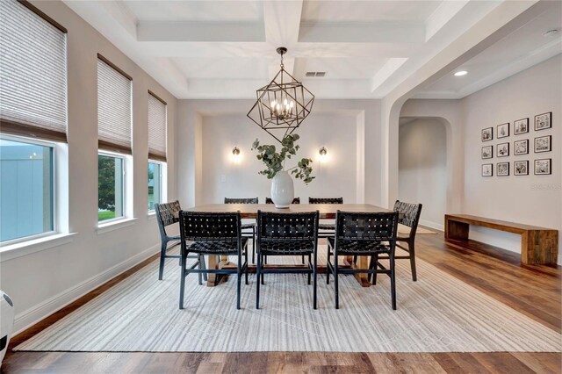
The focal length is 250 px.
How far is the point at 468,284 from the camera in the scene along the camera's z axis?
2646mm

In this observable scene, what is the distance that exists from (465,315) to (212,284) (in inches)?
90.6

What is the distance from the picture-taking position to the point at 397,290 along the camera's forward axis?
99.1 inches

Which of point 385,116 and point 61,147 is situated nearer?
point 61,147

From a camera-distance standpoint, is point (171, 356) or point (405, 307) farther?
point (405, 307)

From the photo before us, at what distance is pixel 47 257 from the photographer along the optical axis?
204 cm

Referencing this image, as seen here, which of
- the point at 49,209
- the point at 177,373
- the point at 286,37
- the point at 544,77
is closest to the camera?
the point at 177,373

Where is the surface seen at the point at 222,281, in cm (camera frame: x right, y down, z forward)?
(-64, 104, 276)

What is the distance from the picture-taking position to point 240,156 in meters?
5.21

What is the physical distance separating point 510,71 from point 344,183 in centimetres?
313

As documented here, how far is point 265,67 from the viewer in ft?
12.9

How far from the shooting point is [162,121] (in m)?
4.27

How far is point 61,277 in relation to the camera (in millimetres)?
2170

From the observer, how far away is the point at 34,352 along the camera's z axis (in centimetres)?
160

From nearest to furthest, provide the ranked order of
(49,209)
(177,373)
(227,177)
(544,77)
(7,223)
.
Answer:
(177,373) → (7,223) → (49,209) → (544,77) → (227,177)

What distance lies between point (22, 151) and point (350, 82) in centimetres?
453

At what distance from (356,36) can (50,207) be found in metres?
3.57

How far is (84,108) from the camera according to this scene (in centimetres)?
244

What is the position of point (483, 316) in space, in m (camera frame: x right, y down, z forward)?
(1.65, 1.05, 2.03)

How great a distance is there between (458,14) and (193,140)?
4238 millimetres

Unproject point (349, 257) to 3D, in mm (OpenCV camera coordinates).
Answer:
(856, 877, 3098)

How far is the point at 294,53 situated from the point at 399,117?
2629 millimetres

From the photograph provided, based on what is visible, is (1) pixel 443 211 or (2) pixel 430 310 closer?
(2) pixel 430 310
